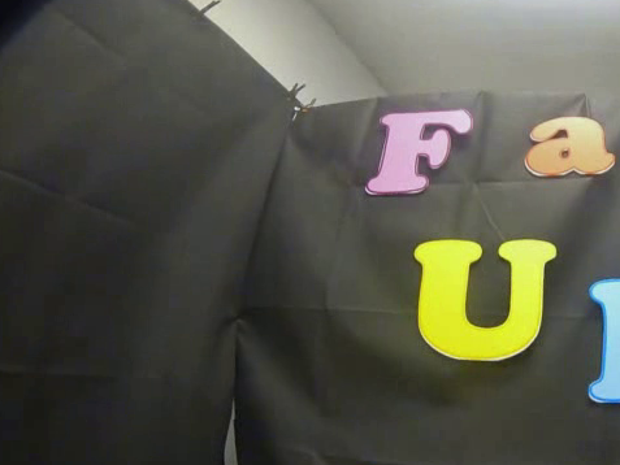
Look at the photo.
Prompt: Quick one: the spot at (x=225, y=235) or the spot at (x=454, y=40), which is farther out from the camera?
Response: The spot at (x=454, y=40)

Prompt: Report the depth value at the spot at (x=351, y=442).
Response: Roughly 31.4 inches

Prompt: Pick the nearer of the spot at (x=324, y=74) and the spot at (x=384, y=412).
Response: The spot at (x=384, y=412)

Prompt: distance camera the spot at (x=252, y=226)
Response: Roughly 46.5 inches

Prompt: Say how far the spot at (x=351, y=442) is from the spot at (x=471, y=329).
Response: Roughly 14.9 inches

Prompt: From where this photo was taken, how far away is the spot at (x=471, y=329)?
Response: Roughly 31.0 inches

